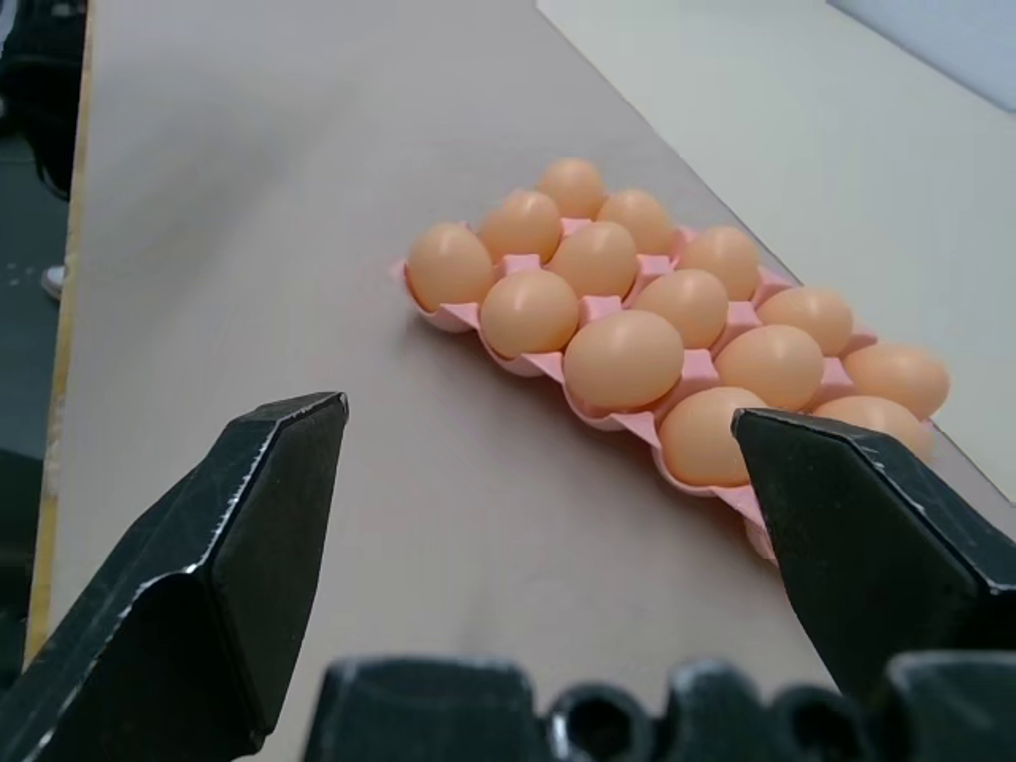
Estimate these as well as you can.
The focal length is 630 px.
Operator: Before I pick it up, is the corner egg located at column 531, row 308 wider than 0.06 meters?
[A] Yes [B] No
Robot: B
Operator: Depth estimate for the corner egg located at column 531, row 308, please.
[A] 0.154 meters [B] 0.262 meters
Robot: B
